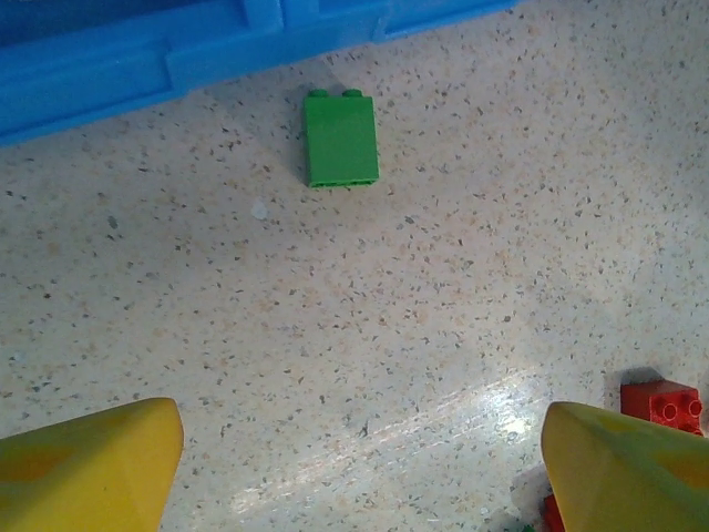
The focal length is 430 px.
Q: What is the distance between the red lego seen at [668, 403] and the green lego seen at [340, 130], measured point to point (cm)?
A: Around 21.6 centimetres.
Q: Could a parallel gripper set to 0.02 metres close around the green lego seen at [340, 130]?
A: no
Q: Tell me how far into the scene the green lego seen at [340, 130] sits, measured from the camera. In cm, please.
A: 19.3 centimetres from the camera.
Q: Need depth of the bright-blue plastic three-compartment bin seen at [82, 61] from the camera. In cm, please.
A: Close to 13.5 centimetres.
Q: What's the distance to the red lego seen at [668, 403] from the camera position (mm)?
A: Estimated at 220 millimetres.
